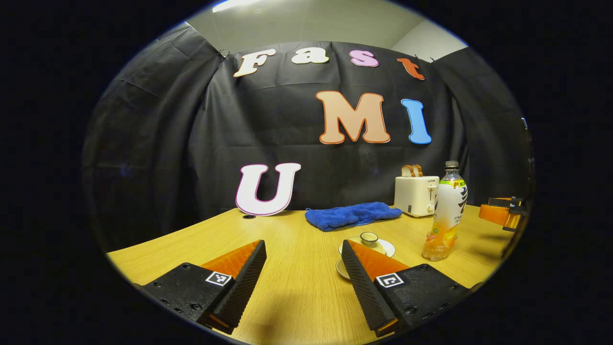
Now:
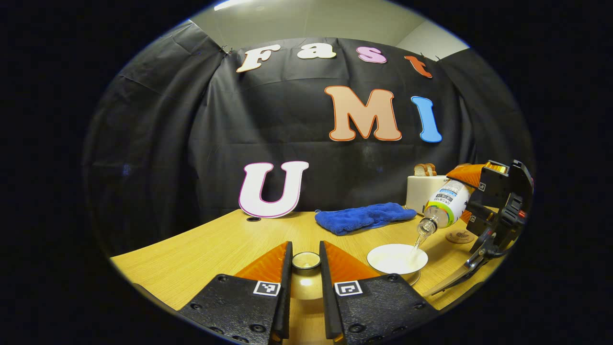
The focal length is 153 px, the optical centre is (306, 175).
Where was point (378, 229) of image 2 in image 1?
[362, 227]
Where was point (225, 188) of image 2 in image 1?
[223, 188]
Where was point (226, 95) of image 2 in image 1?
[223, 99]
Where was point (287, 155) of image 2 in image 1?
[281, 158]
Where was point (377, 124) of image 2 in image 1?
[366, 127]
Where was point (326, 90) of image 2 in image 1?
[318, 95]
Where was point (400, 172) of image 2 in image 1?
[388, 173]
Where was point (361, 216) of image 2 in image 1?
[346, 214]
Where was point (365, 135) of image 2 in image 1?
[354, 138]
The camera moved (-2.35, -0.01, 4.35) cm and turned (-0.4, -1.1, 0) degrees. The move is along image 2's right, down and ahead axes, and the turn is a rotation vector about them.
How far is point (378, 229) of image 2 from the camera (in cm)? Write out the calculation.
Match in image 1: (362, 227)
Lens distortion: too large to triangulate
Depth by eye: about 37.0 cm
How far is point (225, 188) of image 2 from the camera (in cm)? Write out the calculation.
Match in image 1: (223, 188)
Lens distortion: too large to triangulate
Depth by eye: about 61.5 cm
